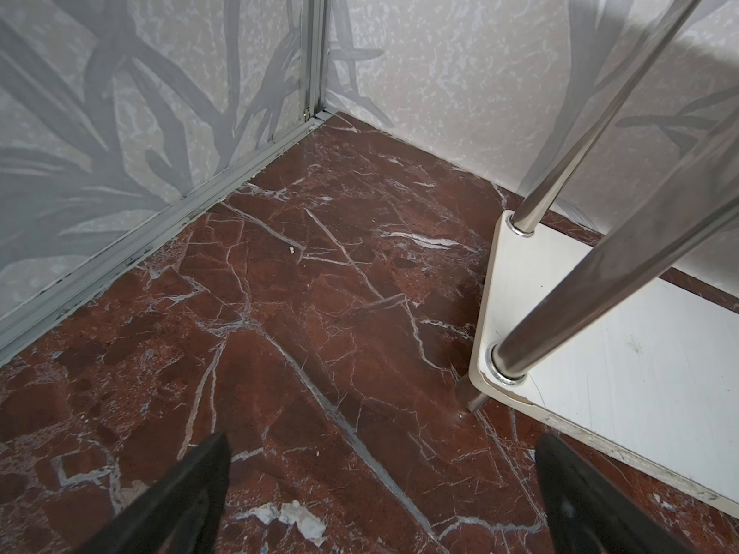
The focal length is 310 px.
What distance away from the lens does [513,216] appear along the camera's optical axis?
1.036ft

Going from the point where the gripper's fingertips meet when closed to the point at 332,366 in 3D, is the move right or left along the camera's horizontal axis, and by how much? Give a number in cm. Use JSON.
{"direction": "left", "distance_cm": 3.4}

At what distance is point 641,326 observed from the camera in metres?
0.266

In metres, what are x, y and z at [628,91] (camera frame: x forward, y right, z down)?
(0.211, 0.186, -0.124)

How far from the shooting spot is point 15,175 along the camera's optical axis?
256 mm

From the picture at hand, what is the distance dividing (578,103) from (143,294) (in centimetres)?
55.0

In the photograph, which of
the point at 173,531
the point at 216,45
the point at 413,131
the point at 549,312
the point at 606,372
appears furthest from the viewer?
the point at 413,131

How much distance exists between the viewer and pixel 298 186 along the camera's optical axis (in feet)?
1.271

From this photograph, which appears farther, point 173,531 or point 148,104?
point 148,104

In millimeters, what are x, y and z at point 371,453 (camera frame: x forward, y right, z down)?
(229, 2, 121)

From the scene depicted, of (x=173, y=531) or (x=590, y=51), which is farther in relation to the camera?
(x=590, y=51)

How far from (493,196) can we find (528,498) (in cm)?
36.4

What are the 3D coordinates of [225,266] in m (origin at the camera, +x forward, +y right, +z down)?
(0.300, -0.135, -0.009)

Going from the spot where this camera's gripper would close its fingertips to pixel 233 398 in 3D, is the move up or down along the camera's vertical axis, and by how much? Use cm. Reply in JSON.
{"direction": "down", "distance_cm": 3.3}

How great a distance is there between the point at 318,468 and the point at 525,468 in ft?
0.532

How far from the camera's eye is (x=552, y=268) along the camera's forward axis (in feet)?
0.948

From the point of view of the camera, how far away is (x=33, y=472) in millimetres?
192

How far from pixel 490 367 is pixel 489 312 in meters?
0.045

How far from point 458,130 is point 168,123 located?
39.8cm

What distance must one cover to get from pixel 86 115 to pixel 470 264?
393 millimetres

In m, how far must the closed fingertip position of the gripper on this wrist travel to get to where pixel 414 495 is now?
0.157

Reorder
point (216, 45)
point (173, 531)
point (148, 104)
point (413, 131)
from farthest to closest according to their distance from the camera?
point (413, 131) > point (216, 45) > point (148, 104) > point (173, 531)

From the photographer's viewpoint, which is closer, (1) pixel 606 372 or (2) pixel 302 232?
(1) pixel 606 372

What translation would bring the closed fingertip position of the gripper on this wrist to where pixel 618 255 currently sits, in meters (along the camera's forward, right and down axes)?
(0.036, 0.105, -0.059)

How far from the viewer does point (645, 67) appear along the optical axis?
7.81 inches

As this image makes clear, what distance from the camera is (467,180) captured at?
0.472 meters

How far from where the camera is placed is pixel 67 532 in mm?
180
